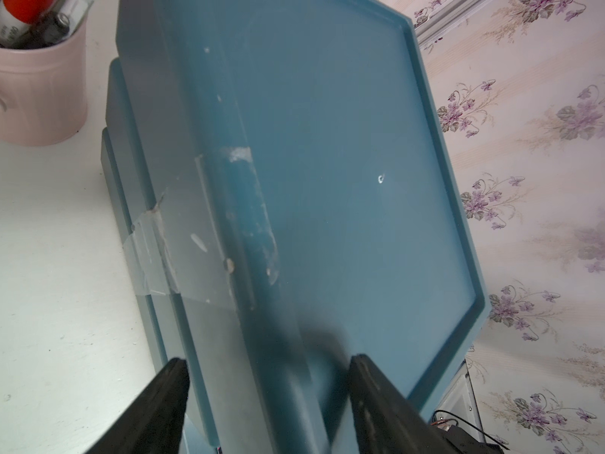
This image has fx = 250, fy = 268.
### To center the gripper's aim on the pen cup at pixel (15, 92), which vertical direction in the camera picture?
up

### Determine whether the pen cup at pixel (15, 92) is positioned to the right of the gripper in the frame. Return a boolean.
false

